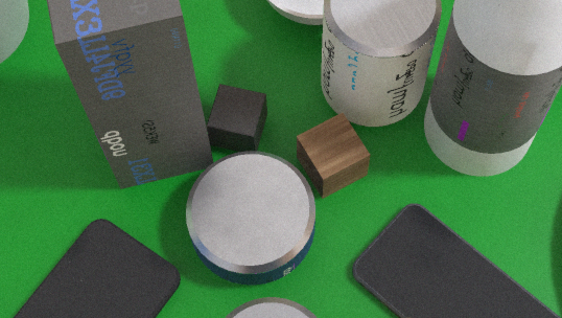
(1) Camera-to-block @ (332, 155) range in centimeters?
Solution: 66 centimetres.
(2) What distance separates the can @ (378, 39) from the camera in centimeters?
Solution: 61 centimetres.
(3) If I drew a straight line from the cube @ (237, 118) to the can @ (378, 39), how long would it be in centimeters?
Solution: 12 centimetres.
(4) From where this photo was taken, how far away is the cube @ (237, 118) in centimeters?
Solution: 68 centimetres.
